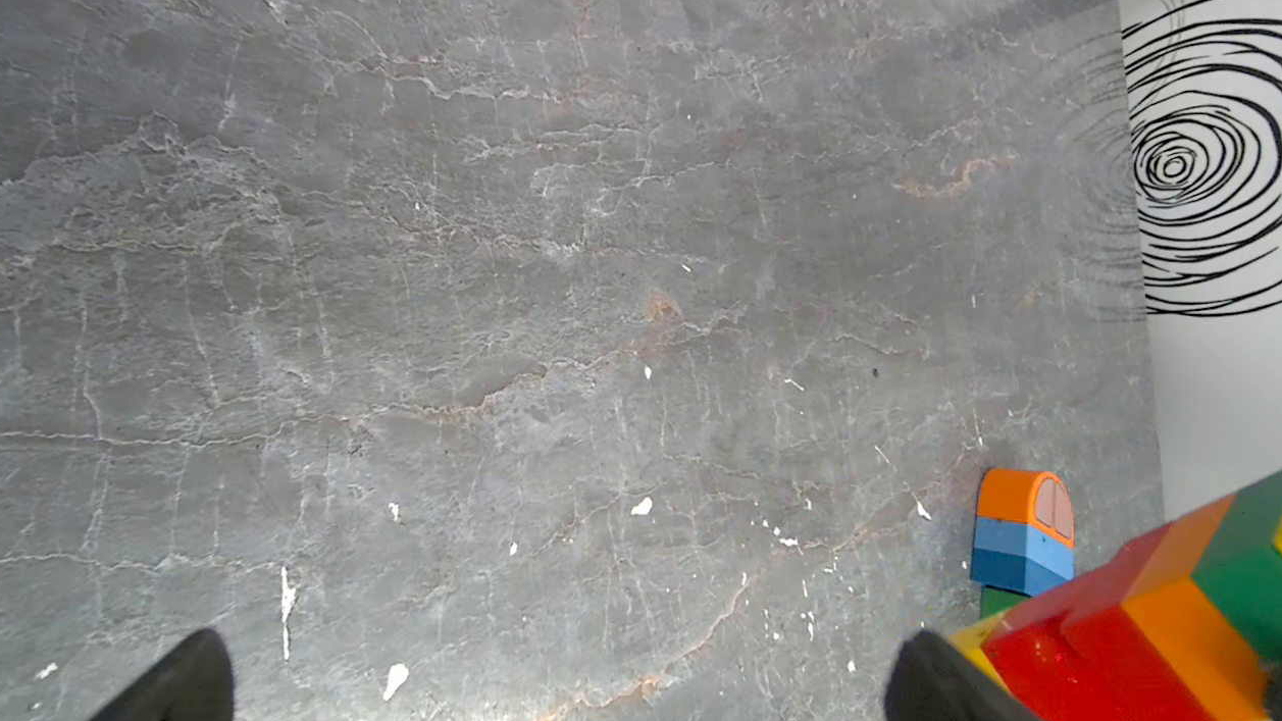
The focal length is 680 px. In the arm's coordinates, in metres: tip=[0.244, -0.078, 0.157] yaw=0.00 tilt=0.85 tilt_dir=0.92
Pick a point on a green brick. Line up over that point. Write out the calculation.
Green brick: at (1257, 587)
Where the gripper would land: (297, 510)
Error right in the picture ≈ 0.172 m
Error up in the picture ≈ -0.009 m
Picture right, in the arm's axes = (cos(yaw), sin(yaw)) = (cos(0.00), sin(0.00)) = (1.000, 0.000)
Picture up, in the arm's axes = (-sin(yaw), cos(yaw)) = (0.000, 1.000)
Move = error right * picture right + error up * picture up = 0.172 * (1.000, 0.000) + (-0.009) * (0.000, 1.000) = (0.172, -0.009) m
Goal = tip + move = (0.244, -0.078) + (0.172, -0.009) = (0.416, -0.087) m
Distance to move = sqrt(0.172^2 + (-0.009)^2) = 0.172 m
Lined up before moving (within 0.02 m)? 0.172 >= 0.02, so no
